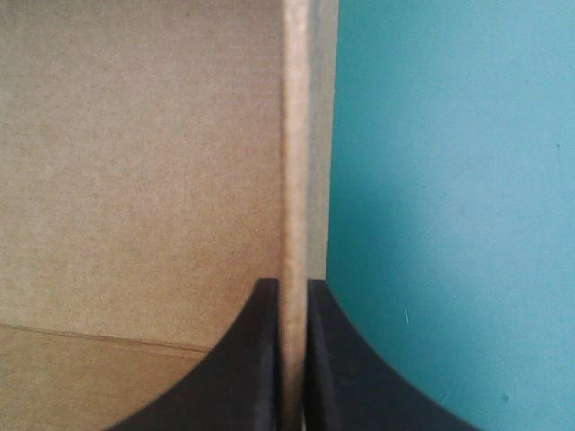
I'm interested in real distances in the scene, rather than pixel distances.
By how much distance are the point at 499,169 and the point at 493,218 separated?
0.118ft

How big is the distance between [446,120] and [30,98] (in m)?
0.275

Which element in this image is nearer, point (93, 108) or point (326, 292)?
point (326, 292)

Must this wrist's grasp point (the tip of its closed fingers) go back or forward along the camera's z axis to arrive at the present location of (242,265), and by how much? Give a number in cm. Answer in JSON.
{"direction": "forward", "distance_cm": 6.4}

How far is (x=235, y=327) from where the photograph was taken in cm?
9.2

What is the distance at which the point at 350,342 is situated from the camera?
0.285 ft

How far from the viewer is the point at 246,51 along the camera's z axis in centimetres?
17.6

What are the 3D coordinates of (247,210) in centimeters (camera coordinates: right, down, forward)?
(-1.6, 0.7, 18.5)

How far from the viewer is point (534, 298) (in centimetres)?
29.5

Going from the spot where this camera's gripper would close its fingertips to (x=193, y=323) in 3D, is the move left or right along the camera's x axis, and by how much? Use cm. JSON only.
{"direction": "left", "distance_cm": 4.2}

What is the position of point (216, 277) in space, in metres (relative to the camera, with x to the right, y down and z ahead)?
(-0.030, 0.036, 0.190)

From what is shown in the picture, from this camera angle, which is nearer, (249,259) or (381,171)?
(249,259)

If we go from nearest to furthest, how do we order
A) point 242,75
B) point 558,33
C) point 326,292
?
point 326,292
point 242,75
point 558,33

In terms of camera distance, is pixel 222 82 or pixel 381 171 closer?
pixel 222 82

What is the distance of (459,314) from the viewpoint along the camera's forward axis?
30.7cm

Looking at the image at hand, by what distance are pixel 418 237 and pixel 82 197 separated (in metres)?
0.229

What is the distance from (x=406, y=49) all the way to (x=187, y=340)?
0.285 meters

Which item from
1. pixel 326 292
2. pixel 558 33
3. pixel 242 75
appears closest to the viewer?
pixel 326 292

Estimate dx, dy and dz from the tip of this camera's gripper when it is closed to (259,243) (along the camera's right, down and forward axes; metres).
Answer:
(-0.013, -0.012, 0.061)

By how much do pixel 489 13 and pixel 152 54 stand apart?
0.281 metres

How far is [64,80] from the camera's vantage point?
7.58 inches

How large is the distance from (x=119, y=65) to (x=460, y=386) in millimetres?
282

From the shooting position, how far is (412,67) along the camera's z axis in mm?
358

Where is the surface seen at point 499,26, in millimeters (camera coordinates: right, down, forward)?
(163, -129, 343)

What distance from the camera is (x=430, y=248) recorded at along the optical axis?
0.322 metres

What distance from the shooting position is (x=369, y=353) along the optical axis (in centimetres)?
8.4

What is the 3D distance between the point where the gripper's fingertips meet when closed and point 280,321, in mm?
26
